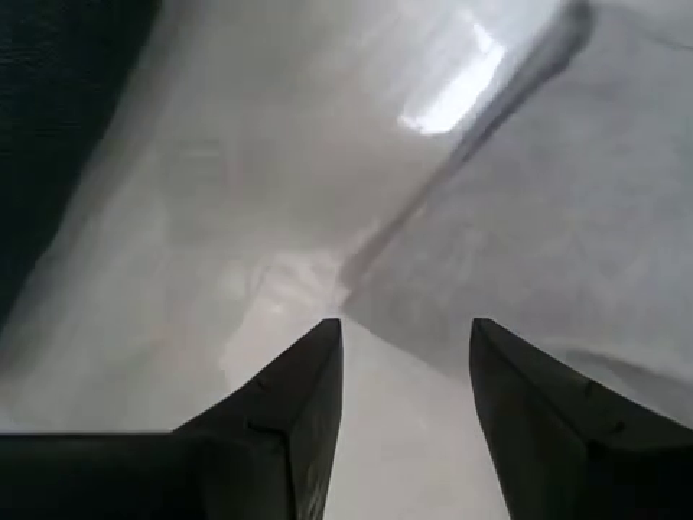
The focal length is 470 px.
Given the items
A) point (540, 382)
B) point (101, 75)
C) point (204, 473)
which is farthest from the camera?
point (101, 75)

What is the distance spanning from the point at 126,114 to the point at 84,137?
13 mm

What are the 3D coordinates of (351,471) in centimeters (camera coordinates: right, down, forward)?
(0.2, 7.8, 17.1)

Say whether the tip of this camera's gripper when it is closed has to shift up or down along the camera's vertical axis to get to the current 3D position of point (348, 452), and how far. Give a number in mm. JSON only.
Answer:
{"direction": "down", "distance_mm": 51}

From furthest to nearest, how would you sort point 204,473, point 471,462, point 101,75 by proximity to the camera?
1. point 471,462
2. point 101,75
3. point 204,473

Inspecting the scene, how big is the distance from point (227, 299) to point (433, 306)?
6.7 centimetres

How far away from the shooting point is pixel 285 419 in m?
0.061

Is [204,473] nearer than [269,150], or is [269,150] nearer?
[204,473]

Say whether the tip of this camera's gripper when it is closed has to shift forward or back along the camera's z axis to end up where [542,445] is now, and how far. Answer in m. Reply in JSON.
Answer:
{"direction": "back", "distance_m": 0.040}

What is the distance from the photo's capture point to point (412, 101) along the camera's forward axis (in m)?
0.134

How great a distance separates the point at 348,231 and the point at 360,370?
4.9 centimetres

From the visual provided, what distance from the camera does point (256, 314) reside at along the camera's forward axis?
0.148 meters

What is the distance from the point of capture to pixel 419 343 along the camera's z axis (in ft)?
0.517

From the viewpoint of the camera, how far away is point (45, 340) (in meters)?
0.143

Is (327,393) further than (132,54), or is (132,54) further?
(132,54)

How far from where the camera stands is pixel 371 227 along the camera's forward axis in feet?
0.473

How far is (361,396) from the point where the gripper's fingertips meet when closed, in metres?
0.061

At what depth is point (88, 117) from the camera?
0.404 feet

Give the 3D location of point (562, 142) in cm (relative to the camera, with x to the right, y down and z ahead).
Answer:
(6.7, -3.7, 14.3)

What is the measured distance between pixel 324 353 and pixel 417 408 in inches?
3.77

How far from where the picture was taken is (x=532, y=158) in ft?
0.470

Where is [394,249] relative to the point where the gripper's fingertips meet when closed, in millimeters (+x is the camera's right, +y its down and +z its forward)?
(2, -22, 39)

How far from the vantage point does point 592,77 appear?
140mm

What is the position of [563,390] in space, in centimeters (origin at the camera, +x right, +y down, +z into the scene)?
(3.3, 2.0, 6.9)

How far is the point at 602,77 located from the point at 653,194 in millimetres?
42

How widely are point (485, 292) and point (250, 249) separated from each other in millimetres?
78

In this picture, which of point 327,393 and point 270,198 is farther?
point 270,198
